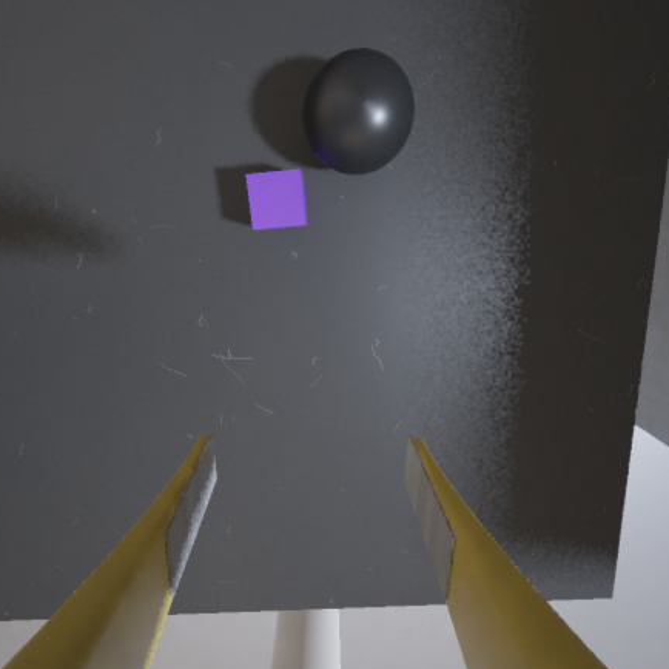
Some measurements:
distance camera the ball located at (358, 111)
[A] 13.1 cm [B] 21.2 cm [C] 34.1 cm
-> [B] 21.2 cm
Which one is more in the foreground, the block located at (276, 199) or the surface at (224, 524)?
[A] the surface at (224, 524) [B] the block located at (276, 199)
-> [B] the block located at (276, 199)
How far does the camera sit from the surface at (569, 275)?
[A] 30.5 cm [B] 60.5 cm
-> [A] 30.5 cm
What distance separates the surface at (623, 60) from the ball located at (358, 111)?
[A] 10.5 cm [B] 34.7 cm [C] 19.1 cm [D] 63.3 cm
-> [C] 19.1 cm
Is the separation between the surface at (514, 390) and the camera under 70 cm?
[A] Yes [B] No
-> [A] Yes
